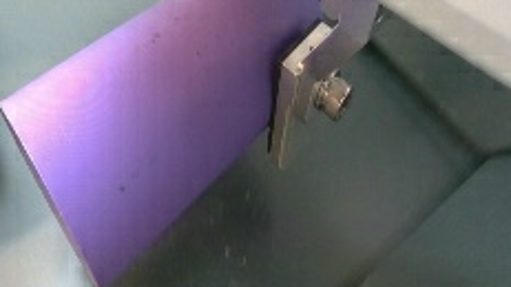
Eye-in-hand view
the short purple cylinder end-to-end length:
0.09 m
